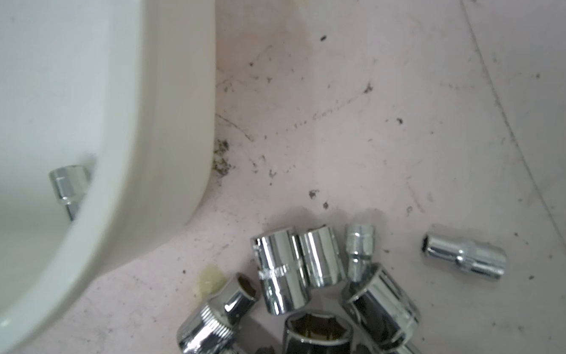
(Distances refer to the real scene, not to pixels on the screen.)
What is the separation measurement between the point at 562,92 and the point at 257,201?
0.121 metres

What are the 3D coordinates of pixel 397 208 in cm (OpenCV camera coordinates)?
(4.4, 1.1, 10.5)

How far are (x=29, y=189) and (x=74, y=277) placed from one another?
0.100 m

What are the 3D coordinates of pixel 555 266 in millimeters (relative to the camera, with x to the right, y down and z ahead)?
(101, 31, 95)

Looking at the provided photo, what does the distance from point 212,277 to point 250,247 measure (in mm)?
19

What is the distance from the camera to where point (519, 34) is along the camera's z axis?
0.338ft

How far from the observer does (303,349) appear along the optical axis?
0.280 feet

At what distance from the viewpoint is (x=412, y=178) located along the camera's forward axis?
105 millimetres

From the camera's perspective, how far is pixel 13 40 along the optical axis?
0.420ft

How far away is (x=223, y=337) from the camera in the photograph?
9.8 cm

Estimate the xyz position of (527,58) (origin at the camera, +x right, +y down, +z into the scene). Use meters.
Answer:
(0.091, -0.041, 0.102)

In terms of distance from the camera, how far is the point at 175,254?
0.116 metres

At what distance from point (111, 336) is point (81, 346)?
0.013m

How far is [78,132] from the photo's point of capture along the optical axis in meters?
0.122

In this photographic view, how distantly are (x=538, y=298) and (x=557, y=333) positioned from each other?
0.045ft

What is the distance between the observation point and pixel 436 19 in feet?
0.354

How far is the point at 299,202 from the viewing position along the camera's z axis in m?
0.111

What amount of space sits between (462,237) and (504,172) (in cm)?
2.7

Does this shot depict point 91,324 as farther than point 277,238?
Yes
